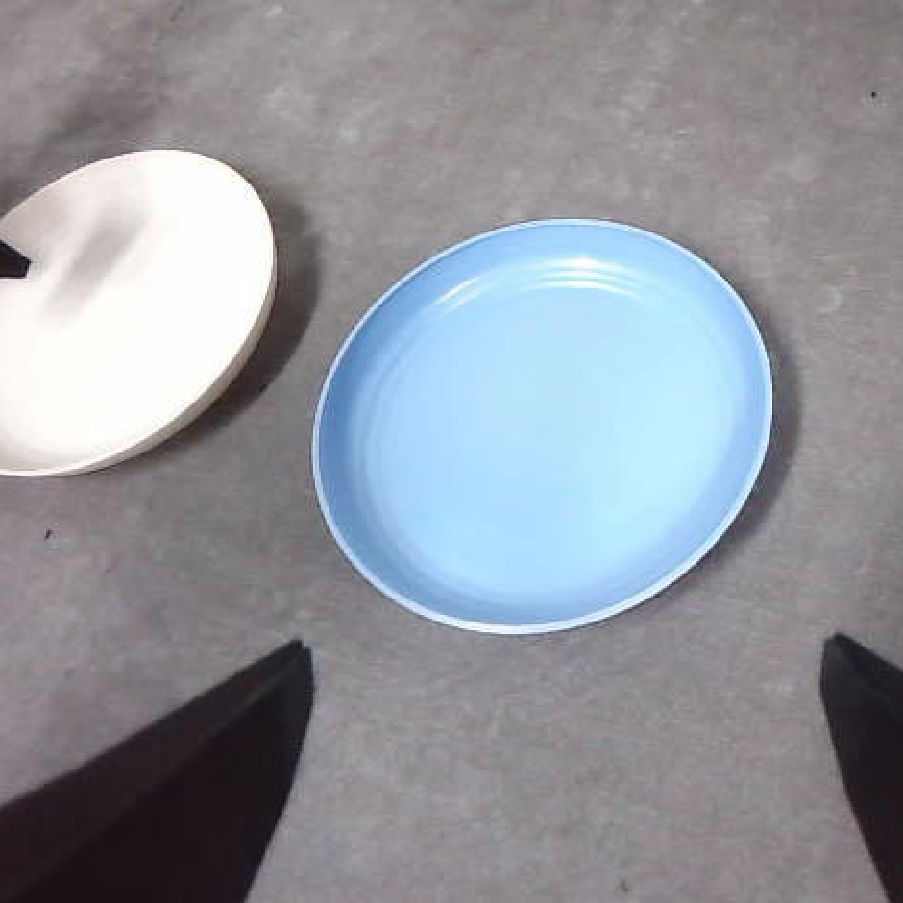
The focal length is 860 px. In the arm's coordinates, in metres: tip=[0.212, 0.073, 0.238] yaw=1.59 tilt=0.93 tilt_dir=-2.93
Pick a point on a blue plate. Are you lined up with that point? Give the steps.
Blue plate: at (542, 425)
Spot straight below the gripper: (715, 848)
Gap right in the picture: about -0.062 m
Gap up in the picture: about 0.172 m
Picture right, in the arm's axes = (cos(yaw), sin(yaw)) = (cos(1.59), sin(1.59)) = (-0.019, 1.000)
Picture up, in the arm's axes = (-sin(yaw), cos(yaw)) = (-1.000, -0.019)
Move = gap right * picture right + gap up * picture up = -0.062 * (-0.019, 1.000) + 0.172 * (-1.000, -0.019) = (-0.171, -0.065) m
Target = tip + move = (0.212, 0.073) + (-0.171, -0.065) = (0.041, 0.008) m
Length of the move = sqrt((-0.171)^2 + (-0.065)^2) = 0.183 m
Lined up (within 0.02 m)? 0.183 >= 0.02, so no
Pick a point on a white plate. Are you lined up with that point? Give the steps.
White plate: at (112, 317)
Spot straight below the gripper: (715, 848)
Gap right in the picture: about -0.287 m
Gap up in the picture: about 0.254 m
Picture right, in the arm's axes = (cos(yaw), sin(yaw)) = (cos(1.59), sin(1.59)) = (-0.019, 1.000)
Picture up, in the arm's axes = (-sin(yaw), cos(yaw)) = (-1.000, -0.019)
Move = gap right * picture right + gap up * picture up = -0.287 * (-0.019, 1.000) + 0.254 * (-1.000, -0.019) = (-0.249, -0.292) m
Target = tip + move = (0.212, 0.073) + (-0.249, -0.292) = (-0.037, -0.219) m
Length of the move = sqrt((-0.249)^2 + (-0.292)^2) = 0.384 m
Lined up (within 0.02 m)? 0.384 >= 0.02, so no
